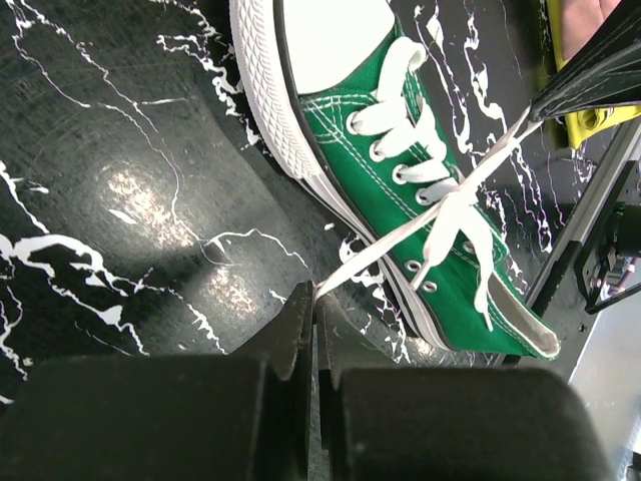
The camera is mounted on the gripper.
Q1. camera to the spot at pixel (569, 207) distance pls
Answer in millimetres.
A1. The spot at pixel (569, 207) appears at a camera distance of 410 mm.

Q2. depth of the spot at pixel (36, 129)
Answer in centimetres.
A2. The spot at pixel (36, 129) lies at roughly 13.3 cm from the camera.

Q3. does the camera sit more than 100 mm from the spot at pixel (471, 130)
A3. Yes.

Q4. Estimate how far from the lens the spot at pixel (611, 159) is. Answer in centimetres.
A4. The camera is separated from the spot at pixel (611, 159) by 47.1 cm.

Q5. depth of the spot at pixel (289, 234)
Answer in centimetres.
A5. The estimated depth of the spot at pixel (289, 234) from the camera is 20.1 cm.

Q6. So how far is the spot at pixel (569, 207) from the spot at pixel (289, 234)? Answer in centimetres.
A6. The spot at pixel (569, 207) and the spot at pixel (289, 234) are 34.9 cm apart.

